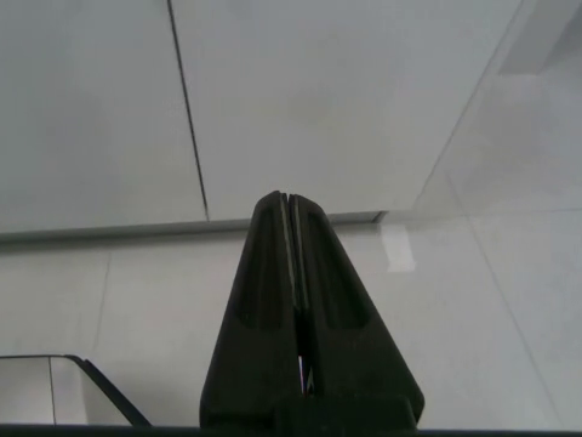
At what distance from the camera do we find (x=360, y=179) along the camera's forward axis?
71.4 centimetres

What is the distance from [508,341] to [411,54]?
0.541 meters

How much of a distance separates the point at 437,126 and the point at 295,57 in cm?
26.4

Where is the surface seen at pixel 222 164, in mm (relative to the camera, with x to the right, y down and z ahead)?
(-110, -86, 626)

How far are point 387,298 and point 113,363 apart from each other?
1.680ft

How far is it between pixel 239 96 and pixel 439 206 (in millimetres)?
559

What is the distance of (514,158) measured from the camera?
39.04 inches

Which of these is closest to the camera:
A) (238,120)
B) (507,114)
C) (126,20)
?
(126,20)

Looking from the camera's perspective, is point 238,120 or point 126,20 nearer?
point 126,20

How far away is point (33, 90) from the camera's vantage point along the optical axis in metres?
0.458

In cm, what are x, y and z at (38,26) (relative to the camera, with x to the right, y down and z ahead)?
(-26.9, -20.5, 39.5)

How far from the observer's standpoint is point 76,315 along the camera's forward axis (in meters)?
0.704

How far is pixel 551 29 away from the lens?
1.280 metres

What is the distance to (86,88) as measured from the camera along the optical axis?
46.7 centimetres

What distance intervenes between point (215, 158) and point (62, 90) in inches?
9.06

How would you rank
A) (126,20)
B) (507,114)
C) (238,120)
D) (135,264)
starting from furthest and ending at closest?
1. (507,114)
2. (135,264)
3. (238,120)
4. (126,20)

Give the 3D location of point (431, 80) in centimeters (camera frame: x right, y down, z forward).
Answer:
(18.7, -18.5, 54.7)

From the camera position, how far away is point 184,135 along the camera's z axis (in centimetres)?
56.2

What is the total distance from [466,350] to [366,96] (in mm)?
481

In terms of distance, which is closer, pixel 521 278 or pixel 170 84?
pixel 170 84

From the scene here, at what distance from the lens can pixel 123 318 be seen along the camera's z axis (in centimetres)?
70.5

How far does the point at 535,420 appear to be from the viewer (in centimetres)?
66.8

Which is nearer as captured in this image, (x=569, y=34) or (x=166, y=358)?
(x=166, y=358)
